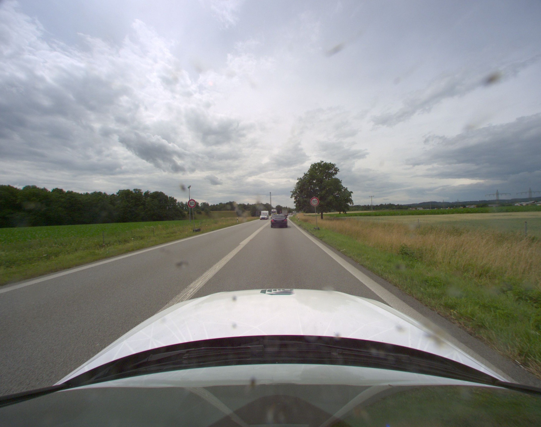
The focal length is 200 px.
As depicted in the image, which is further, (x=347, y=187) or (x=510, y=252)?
(x=347, y=187)

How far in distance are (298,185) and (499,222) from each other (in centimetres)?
2755

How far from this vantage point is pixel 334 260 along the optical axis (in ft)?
20.7

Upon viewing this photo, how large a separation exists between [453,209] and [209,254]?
207 ft

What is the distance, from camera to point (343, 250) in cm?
772

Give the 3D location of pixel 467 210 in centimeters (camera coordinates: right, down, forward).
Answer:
(4601, -43, 4824)

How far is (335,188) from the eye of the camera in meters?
37.5

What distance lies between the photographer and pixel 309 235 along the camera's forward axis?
44.8 feet

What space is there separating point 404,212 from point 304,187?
1269 inches

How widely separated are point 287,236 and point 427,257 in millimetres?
7712

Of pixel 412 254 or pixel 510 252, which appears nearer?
pixel 510 252

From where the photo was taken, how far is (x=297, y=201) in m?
40.3

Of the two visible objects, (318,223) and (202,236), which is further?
(318,223)

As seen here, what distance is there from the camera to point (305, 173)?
3865 cm

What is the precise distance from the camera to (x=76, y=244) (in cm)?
1364

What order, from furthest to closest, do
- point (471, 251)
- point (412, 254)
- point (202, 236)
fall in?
point (202, 236), point (412, 254), point (471, 251)

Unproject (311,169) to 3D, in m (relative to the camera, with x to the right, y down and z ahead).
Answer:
(7.06, -7.91, 38.08)

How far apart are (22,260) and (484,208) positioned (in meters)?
72.7

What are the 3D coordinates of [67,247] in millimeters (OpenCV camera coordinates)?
(-12434, 2102, 12192)

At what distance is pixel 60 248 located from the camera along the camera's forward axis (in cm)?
1131

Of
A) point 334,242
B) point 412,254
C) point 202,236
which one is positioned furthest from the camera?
point 202,236

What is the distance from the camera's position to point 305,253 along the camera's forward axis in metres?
7.56

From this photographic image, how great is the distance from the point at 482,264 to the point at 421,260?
1.72 metres
